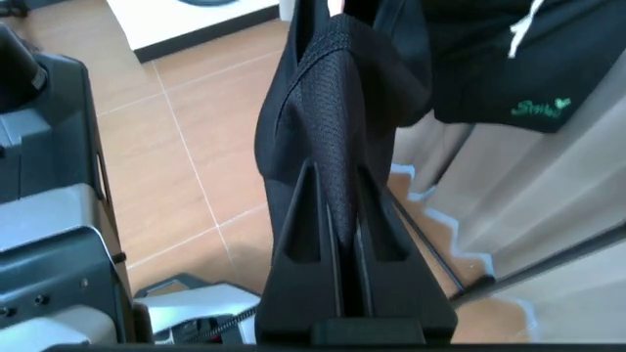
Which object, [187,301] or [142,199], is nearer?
[187,301]

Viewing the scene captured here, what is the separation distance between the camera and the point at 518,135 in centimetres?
78.2

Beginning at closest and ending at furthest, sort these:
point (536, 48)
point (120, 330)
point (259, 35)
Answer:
1. point (120, 330)
2. point (536, 48)
3. point (259, 35)

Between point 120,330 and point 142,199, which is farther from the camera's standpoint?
point 142,199

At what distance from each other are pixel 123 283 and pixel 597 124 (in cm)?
81.5

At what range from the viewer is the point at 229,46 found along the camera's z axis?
169.1cm

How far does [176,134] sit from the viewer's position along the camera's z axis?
1389 mm

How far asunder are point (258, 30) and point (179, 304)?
1491mm

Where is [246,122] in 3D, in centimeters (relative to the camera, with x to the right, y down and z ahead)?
(-28.2, -24.1, 142.8)

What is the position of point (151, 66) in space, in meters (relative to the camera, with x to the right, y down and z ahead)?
(-0.811, -0.558, 1.605)

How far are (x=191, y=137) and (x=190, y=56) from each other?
545mm

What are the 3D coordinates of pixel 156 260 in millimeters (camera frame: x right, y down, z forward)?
(-539, 301, 1108)

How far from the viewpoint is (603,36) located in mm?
491

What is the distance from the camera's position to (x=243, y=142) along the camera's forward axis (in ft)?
4.507

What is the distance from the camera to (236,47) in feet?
5.536

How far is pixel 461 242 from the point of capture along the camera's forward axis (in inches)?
46.98

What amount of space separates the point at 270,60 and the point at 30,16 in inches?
57.26

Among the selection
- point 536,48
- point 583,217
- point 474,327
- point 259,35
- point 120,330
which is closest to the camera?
point 120,330

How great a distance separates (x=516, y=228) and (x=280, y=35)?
1.470 m

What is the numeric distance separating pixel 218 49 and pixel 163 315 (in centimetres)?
135.9

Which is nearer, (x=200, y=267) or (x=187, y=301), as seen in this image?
(x=187, y=301)

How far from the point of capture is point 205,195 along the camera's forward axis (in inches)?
48.83

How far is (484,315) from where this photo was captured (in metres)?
1.104
